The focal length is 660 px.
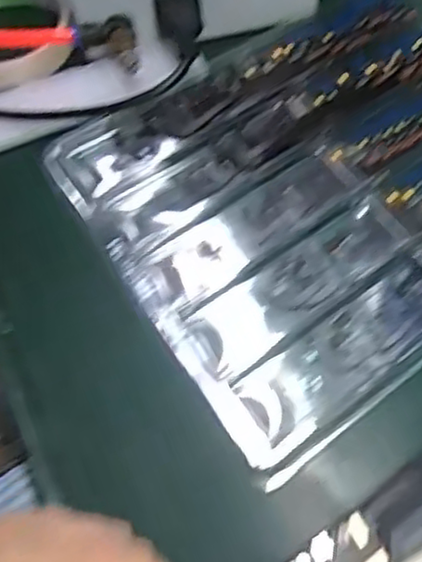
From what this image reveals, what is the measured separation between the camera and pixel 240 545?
0.29m

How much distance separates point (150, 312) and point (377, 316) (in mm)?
113

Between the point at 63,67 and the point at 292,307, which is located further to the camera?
the point at 63,67

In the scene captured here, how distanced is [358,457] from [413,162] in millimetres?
168

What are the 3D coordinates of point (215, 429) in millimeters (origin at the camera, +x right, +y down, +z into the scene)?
(4, 64, 312)

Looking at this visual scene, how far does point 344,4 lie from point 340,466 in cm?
29.3

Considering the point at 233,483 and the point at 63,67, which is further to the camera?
the point at 63,67

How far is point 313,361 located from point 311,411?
0.081 feet

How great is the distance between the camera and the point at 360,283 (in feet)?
1.12

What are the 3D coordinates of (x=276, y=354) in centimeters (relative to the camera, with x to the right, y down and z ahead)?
(3.3, 3.4, 32.7)

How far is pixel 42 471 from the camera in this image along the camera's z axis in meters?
0.33

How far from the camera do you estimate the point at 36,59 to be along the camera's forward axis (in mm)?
419

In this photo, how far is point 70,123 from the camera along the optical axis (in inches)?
15.56

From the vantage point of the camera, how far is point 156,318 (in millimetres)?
339

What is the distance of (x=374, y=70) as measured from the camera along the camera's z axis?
1.308 feet

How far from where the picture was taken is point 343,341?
1.082 feet

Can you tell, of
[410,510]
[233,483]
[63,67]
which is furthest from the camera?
[63,67]

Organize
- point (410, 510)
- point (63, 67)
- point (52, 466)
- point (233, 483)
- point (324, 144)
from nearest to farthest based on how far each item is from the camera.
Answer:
point (410, 510) < point (233, 483) < point (52, 466) < point (324, 144) < point (63, 67)

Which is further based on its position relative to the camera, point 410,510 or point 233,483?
point 233,483

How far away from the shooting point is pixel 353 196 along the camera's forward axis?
36.2cm

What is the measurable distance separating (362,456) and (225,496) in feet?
0.21

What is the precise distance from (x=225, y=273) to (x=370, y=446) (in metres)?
0.11

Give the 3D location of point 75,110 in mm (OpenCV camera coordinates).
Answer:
(-77, -100, 392)
